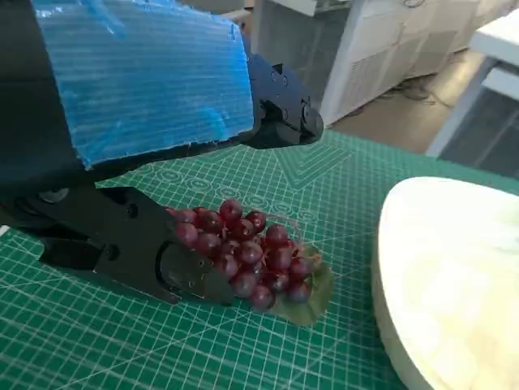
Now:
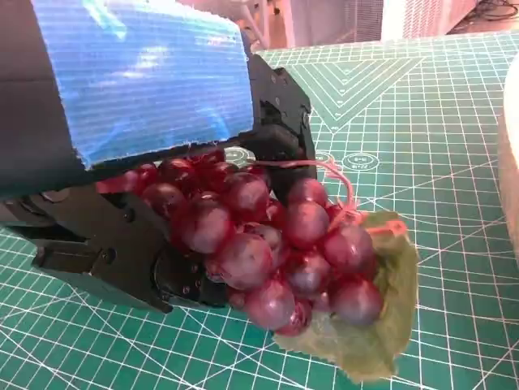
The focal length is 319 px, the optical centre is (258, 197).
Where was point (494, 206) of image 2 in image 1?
[368, 257]
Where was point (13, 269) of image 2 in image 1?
hidden
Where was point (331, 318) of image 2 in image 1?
[290, 299]
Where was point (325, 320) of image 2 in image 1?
[287, 299]
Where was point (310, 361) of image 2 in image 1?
[274, 320]
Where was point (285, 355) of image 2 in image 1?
[263, 315]
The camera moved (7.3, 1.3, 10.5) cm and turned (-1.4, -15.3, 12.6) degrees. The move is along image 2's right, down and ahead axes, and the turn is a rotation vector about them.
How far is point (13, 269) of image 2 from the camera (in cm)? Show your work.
Match in image 1: hidden, so can't triangulate
Depth ≈ 17.2 cm
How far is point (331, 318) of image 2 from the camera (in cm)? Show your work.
Match in image 1: (290, 299)
Lens distortion: small
Without the rotation = (290, 299) rotated by (1.4, 15.3, -12.6) degrees = (402, 278)
Parallax in x = 402 - 331 = 71 px
Pixels from centre = 402 - 258 = 144 px
Depth = (focal length * move right - pixels from centre * move ahead) / parallax = (319 * 7.3 - 144 * 10.5) / 71 = (2328.7 - 1512) / 71 = 816.7 / 71 = 11.5 cm
